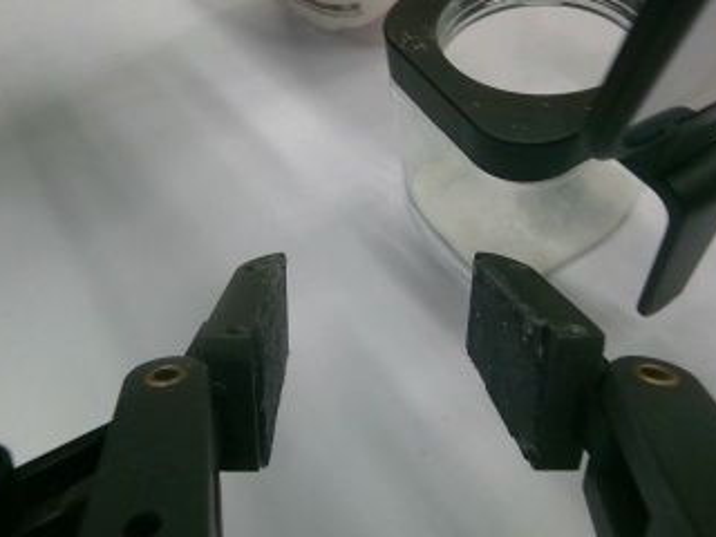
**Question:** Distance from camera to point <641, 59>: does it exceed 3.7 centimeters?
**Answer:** Yep

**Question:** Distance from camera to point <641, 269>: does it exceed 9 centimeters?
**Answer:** Yep

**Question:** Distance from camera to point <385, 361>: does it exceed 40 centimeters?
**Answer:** Nope

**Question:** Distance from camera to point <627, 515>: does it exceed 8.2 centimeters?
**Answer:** Nope

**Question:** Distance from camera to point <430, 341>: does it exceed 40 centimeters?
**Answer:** Nope

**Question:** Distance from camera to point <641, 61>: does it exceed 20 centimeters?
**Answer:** Nope

